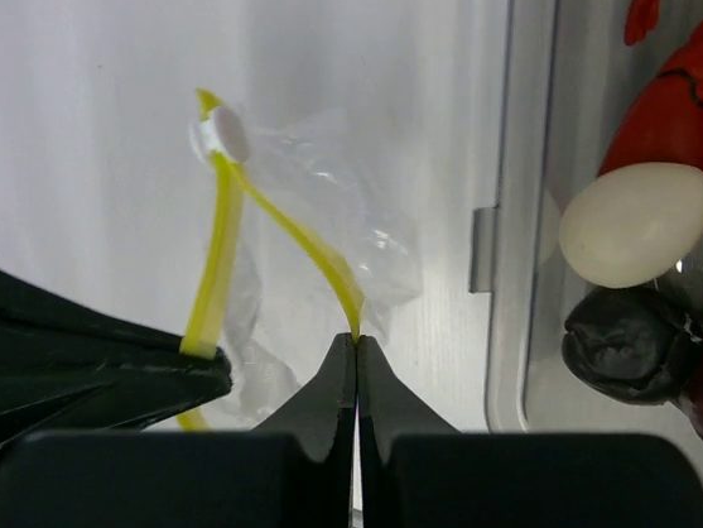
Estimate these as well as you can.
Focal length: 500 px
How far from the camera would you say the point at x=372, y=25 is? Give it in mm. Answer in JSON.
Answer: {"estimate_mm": 293}
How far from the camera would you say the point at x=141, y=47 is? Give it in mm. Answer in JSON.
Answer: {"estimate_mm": 388}
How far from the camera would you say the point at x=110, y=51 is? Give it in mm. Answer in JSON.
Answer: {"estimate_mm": 406}
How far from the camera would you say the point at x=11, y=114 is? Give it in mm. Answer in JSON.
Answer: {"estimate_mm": 490}
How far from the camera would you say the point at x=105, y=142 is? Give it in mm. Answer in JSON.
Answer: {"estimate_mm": 429}
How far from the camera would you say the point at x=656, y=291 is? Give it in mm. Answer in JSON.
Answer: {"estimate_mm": 216}
